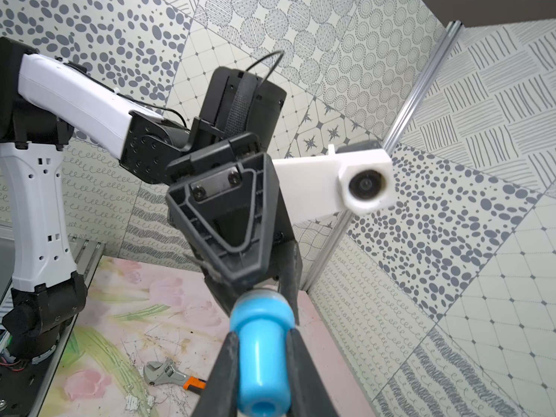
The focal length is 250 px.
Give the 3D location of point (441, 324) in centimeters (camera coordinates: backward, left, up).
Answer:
(-62.7, -38.1, -25.4)

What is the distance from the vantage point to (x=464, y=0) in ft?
2.16

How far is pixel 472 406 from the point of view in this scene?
548mm

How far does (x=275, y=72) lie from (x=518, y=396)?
79.7 cm

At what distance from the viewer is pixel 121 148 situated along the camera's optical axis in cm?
23.9

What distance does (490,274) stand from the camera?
57.8cm

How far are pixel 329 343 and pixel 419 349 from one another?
247 mm

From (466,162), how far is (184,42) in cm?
73.8

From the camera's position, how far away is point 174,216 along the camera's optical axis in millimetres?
133

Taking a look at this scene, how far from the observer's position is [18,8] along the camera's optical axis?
423 mm

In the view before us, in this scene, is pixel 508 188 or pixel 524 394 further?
pixel 508 188

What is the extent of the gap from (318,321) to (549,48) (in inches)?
34.09

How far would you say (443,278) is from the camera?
0.65m

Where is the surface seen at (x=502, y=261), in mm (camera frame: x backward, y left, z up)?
(-566, -467, -103)

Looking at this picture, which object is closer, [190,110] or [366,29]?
[190,110]

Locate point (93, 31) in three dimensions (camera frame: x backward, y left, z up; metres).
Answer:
(-0.477, 0.382, 0.340)

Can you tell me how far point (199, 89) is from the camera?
59.3 cm

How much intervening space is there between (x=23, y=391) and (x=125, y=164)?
15.26 inches

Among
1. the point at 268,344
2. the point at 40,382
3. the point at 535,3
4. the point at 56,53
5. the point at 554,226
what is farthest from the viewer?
the point at 535,3

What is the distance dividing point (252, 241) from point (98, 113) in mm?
250

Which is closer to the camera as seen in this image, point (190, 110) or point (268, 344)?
point (268, 344)

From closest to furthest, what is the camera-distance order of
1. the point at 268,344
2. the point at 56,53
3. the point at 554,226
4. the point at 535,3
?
1. the point at 268,344
2. the point at 56,53
3. the point at 554,226
4. the point at 535,3

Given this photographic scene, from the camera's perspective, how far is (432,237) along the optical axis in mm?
693
